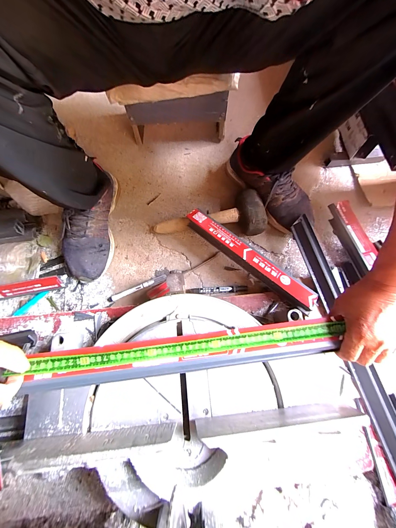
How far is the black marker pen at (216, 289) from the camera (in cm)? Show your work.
Opposite edges: (185, 292), (248, 288)
Real size across the line of sight ≈ 14.2 cm
Apparent size = √((248 − 185)² + (292 − 288)²) = 63 px
Focal length ≈ 220 px
Depth = focal length × real size ÷ apparent size = 220 × 14.2 ÷ 63 = 49.6 cm
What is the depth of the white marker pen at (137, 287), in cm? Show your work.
Opposite edges: (107, 300), (166, 276)
Real size across the line of sight ≈ 14.7 cm
Apparent size = √((166 − 107)² + (300 − 276)²) = 64 px
Depth = focal length × real size ÷ apparent size = 220 × 14.7 ÷ 64 = 50.5 cm
